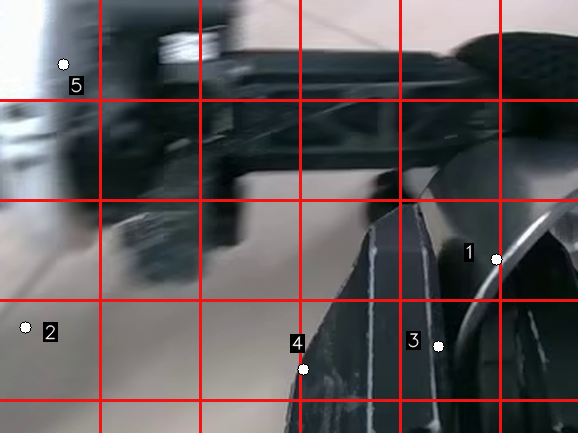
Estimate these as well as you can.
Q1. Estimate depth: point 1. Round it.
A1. approx. 6 cm

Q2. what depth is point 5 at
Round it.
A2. approx. 14 cm

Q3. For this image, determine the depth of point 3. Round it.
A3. approx. 6 cm

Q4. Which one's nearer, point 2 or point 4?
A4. point 4

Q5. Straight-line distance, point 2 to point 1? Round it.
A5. approx. 23 cm

